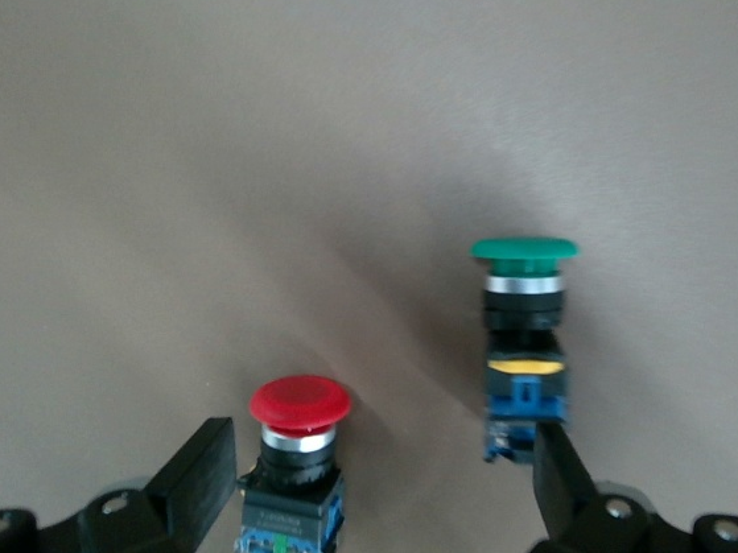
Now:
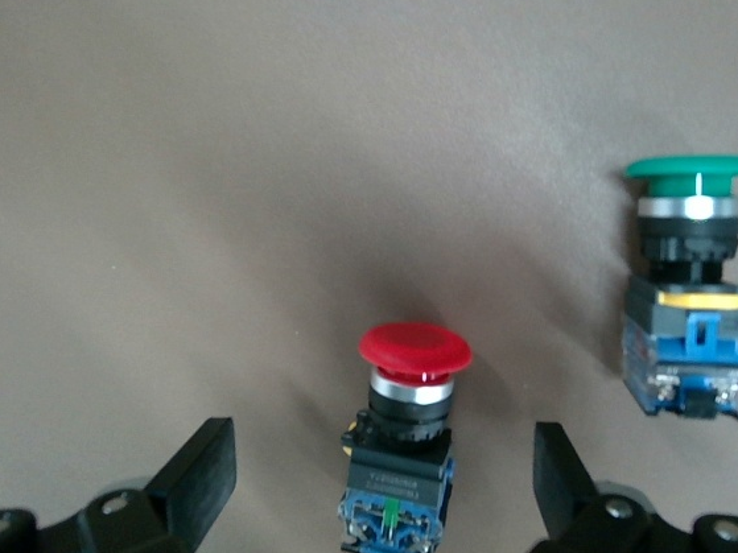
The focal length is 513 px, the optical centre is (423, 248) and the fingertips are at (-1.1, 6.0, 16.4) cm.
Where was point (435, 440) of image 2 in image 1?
[317, 482]
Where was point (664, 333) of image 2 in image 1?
[495, 392]
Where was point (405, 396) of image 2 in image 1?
[290, 446]
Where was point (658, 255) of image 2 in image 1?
[493, 325]
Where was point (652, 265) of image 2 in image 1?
[491, 333]
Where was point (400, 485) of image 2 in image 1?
[286, 522]
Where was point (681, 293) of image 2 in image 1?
[507, 359]
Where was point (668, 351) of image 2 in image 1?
[500, 407]
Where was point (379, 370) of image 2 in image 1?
[267, 425]
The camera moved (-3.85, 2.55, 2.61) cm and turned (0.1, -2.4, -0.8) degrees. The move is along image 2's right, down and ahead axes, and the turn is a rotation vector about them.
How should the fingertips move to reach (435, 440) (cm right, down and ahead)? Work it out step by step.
In image 1: (317, 482)
Lens distortion: small
With the camera's turn undone = (317, 482) rotated by (-0.1, 2.4, 0.8) degrees = (336, 480)
Disparity in x = 336 - 435 = -99 px
Pixels from centre = 336 - 423 = -87 px
Depth = (focal length * move right - pixels from centre * move ahead) / disparity = (513 * (-3.85) - (-87) * 2.61) / (-99) = (-1975.05 - (-227.07)) / (-99) = -1747.98 / (-99) = 17.7 cm
Right of the camera = (x - centre x) * depth / focal length = (435 - 423) * 17.7 / 513 = 0.4 cm
Down from the camera = (y - centre y) * depth / focal length = (440 - 248) * 17.7 / 513 = 6.6 cm
Offset = (right, down, depth) - fingertips = (0.4, 6.6, 17.7) - (-1.1, 6.0, 16.4) = (1.5, 0.6, 1.3) cm
Between the fingers? maybe
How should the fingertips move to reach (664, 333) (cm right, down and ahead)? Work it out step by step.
In image 1: (495, 392)
Lens distortion: small
With the camera's turn undone = (495, 392) rotated by (-0.1, 2.4, 0.8) degrees = (515, 395)
Disparity in x = 515 - 664 = -149 px
Pixels from centre = 515 - 423 = 92 px
Depth = (focal length * move right - pixels from centre * move ahead) / disparity = (513 * (-3.85) - 92 * 2.61) / (-149) = (-1975.05 - 240.12) / (-149) = -2215.17 / (-149) = 14.9 cm
Right of the camera = (x - centre x) * depth / focal length = (664 - 423) * 14.9 / 513 = 7.0 cm
Down from the camera = (y - centre y) * depth / focal length = (333 - 248) * 14.9 / 513 = 2.5 cm
Offset = (right, down, depth) - fingertips = (7.0, 2.5, 14.9) - (-1.1, 6.0, 16.4) = (8.1, -3.5, -1.5) cm
Between the fingers? no
